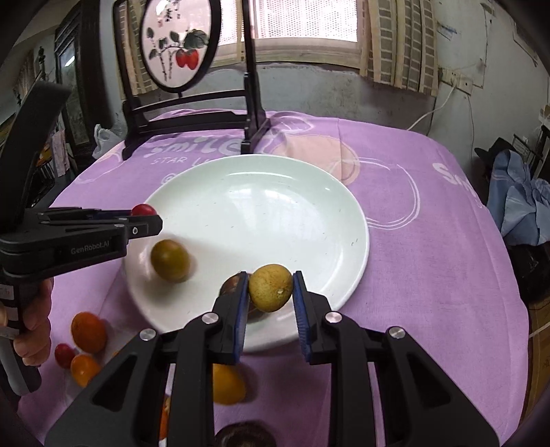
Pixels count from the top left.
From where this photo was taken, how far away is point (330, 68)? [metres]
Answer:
0.72 meters
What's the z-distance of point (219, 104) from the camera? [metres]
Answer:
0.96 meters
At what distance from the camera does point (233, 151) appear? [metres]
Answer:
0.37 meters
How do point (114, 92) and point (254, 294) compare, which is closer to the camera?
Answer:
point (254, 294)
